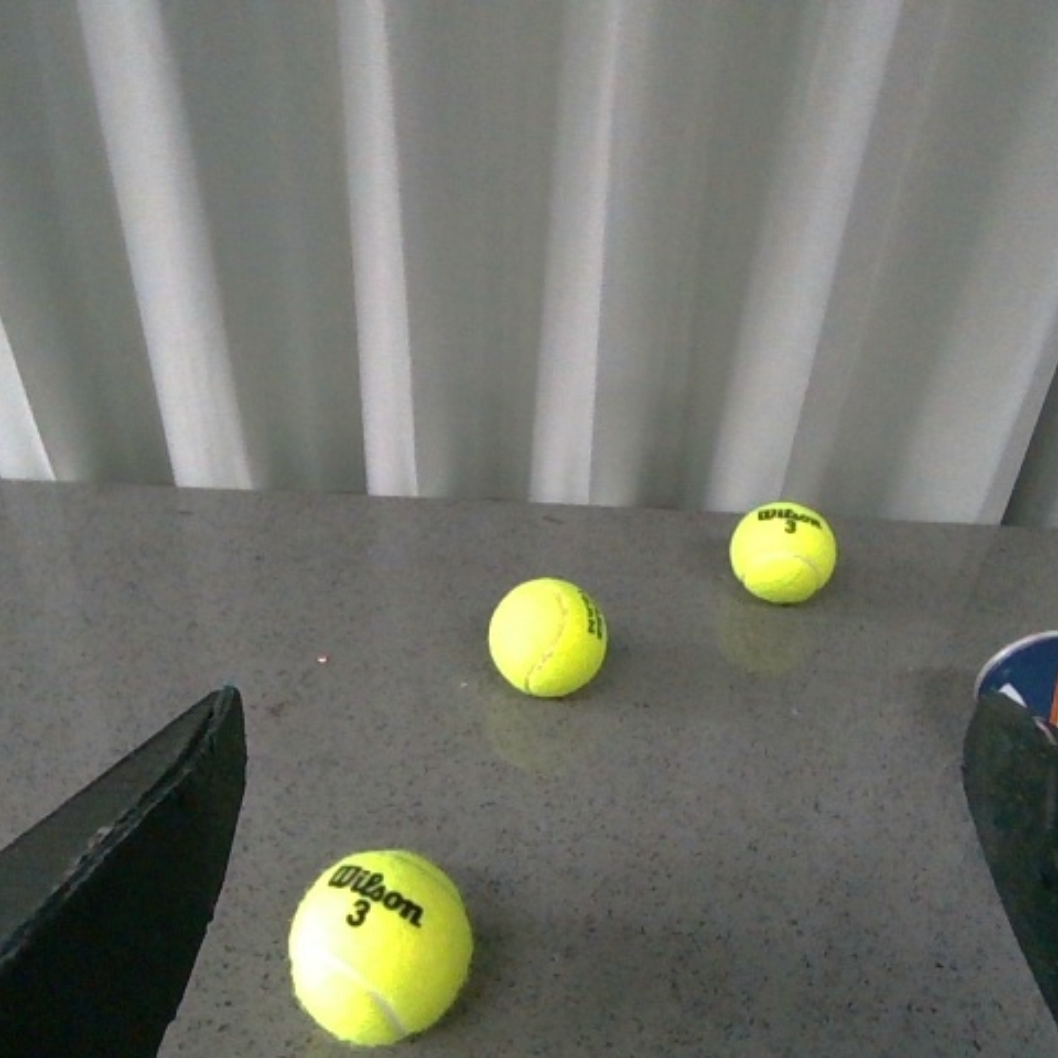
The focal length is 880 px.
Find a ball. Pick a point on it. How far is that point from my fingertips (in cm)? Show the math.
Where the fingertips would meet: pixel (594, 727), depth ~ 10.2 cm
Ball: pixel (378, 937), depth ~ 30.8 cm
Forward = object depth - fingertip depth = 30.8 - 10.2 = 20.6 cm
Right of the fingertips ~ -5.8 cm
Down from the fingertips ~ 11.8 cm
Total distance = sqrt(forward**2 + right**2 + down**2) = sqrt(20.6**2 + (-5.8)**2 + 11.8**2) = 24.4 cm
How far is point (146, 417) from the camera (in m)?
0.703
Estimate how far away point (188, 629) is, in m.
0.547
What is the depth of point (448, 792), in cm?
44.4
